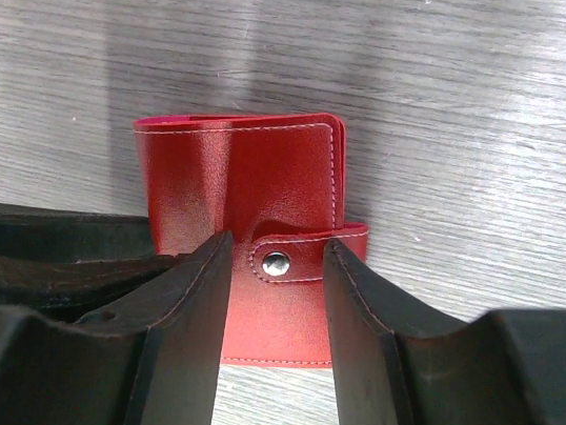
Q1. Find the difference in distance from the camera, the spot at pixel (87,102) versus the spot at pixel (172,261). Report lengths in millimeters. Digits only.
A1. 32

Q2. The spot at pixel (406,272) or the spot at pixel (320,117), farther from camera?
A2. spot at pixel (406,272)

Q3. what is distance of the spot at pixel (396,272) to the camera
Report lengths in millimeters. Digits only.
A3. 163

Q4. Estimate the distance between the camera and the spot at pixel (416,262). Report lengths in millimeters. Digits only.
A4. 160

